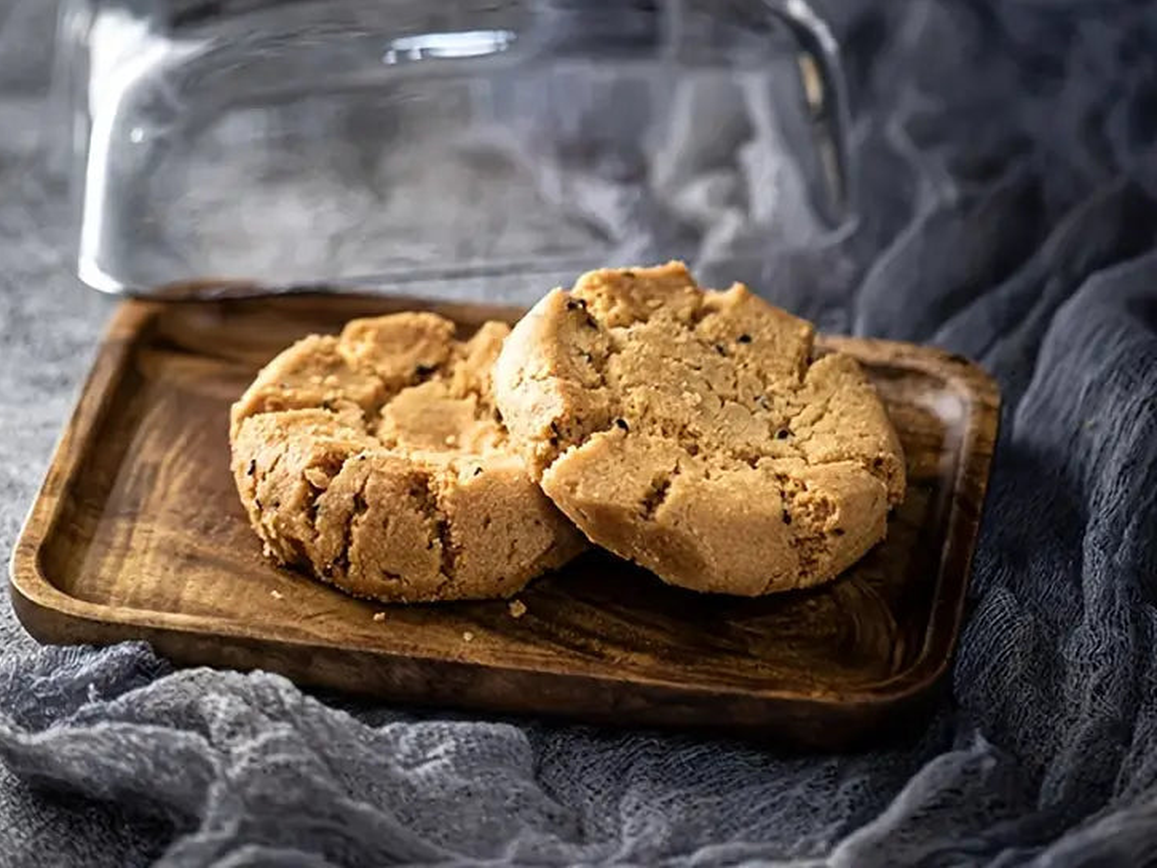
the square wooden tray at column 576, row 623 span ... 18 centimetres
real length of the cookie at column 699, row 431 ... 8 centimetres
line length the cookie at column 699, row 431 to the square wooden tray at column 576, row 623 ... 4 centimetres
